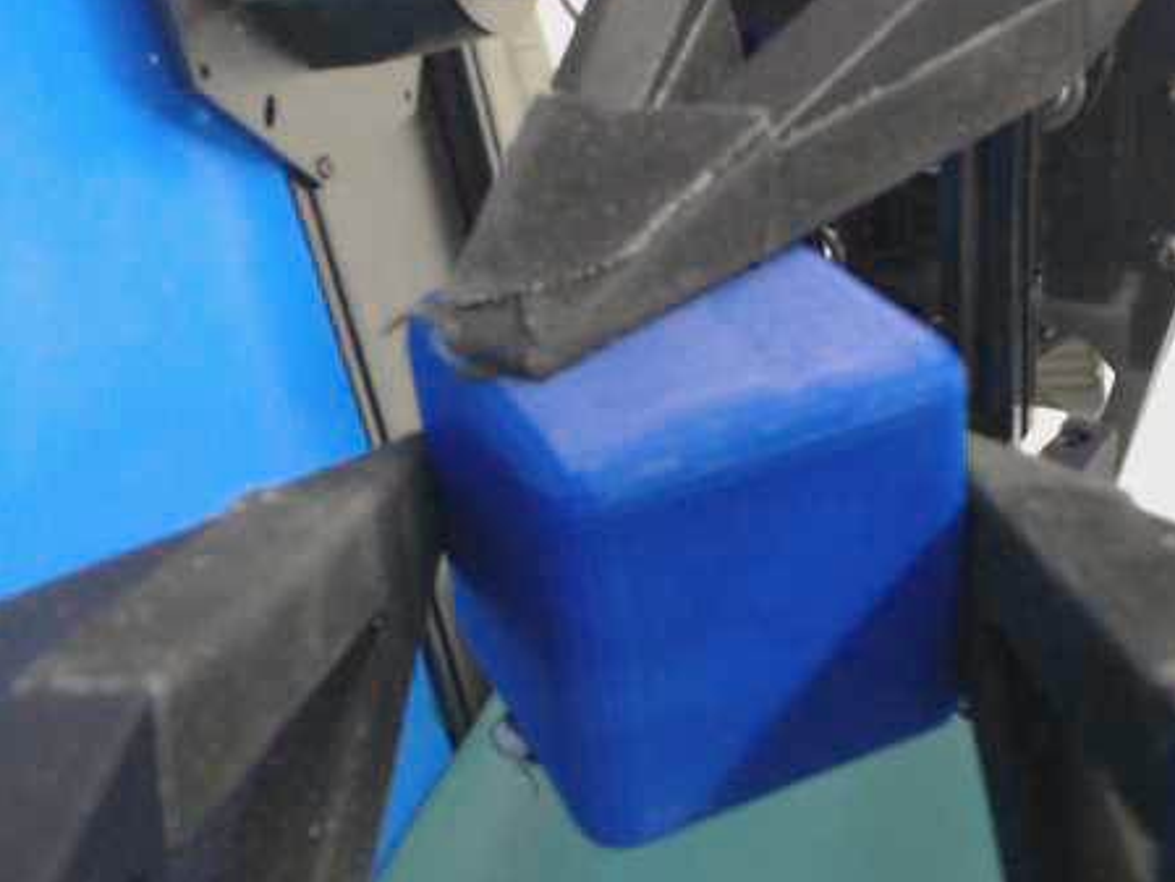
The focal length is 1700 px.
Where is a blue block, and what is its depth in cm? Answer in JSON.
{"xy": [702, 519], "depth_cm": 12.2}
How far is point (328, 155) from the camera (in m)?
0.623
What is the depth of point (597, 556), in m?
0.120
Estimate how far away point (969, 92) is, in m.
0.160
